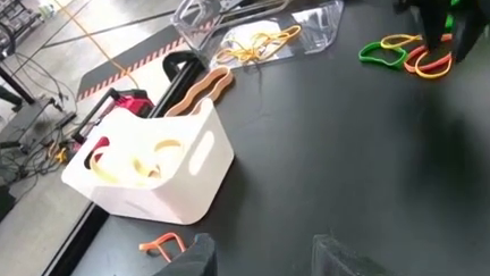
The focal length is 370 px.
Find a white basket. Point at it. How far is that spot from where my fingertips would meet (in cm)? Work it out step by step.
Where the fingertips would meet: pixel (266, 250), depth ≈ 11.0 cm
White basket: pixel (172, 200), depth ≈ 39.5 cm
Ahead = object depth − fingertip depth = 39.5 − 11.0 = 28.5 cm
Right of the fingertips ≈ -7.4 cm
Down from the fingertips ≈ -0.4 cm
Straight-line distance = √(ahead² + right² + down²) = √(28.5² + (-7.4)² + (-0.4)²) = 29.4 cm
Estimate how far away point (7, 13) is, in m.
5.120
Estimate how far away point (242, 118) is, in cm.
52.6
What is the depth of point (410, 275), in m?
0.292
